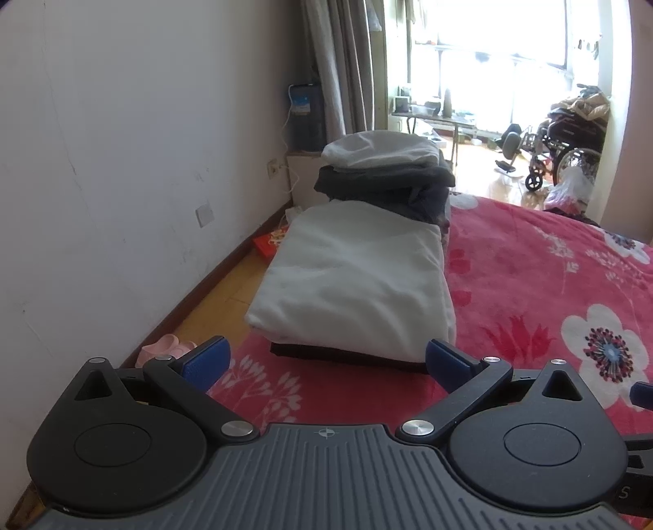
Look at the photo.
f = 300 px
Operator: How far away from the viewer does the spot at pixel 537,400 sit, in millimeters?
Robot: 63 mm from the camera.
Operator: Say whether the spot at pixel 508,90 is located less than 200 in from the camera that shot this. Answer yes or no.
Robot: yes
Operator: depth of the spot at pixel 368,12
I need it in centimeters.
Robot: Depth: 142.5 cm.
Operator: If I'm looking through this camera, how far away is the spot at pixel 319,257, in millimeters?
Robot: Around 417 mm.
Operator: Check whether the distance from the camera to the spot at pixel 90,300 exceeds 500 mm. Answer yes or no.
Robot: yes
